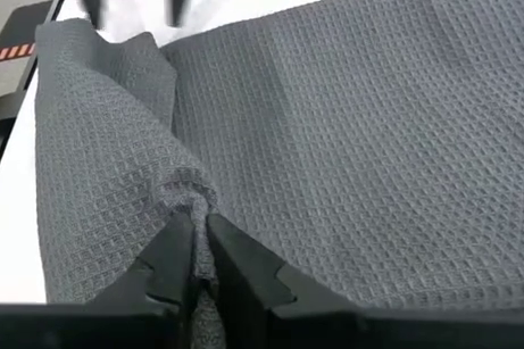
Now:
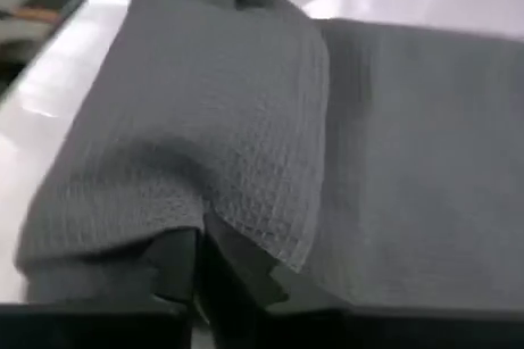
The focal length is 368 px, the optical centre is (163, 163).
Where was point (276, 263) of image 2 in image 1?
on the gripper
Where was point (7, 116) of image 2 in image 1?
[12, 171]
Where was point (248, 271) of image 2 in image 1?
on the gripper
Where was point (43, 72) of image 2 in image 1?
[30, 121]
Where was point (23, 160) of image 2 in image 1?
[37, 205]
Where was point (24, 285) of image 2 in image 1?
hidden
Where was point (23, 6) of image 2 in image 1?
out of view
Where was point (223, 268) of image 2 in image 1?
on the gripper
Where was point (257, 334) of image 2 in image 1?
on the gripper
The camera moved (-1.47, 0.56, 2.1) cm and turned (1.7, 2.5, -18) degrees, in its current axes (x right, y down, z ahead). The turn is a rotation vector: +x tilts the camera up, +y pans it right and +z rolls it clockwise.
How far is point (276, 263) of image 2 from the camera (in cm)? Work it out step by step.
In image 1: it moves with the camera, so can't triangulate
Depth ≈ 7.2 cm
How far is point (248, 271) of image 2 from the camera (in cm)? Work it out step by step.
In image 1: it moves with the camera, so can't triangulate
Depth ≈ 7.0 cm
